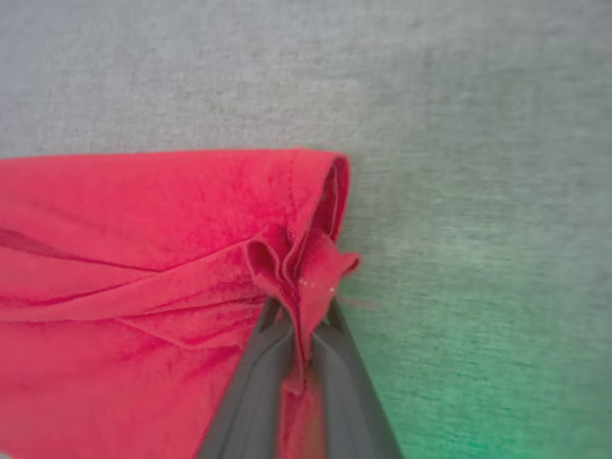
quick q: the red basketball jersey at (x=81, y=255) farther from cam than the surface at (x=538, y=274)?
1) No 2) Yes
2

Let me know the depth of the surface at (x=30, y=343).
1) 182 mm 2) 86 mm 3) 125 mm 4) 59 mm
3

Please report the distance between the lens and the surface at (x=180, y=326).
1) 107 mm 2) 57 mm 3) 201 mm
1

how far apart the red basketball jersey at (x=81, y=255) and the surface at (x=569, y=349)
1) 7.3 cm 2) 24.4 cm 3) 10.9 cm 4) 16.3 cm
4

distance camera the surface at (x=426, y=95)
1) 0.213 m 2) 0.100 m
2

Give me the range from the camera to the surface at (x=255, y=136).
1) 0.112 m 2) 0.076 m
1

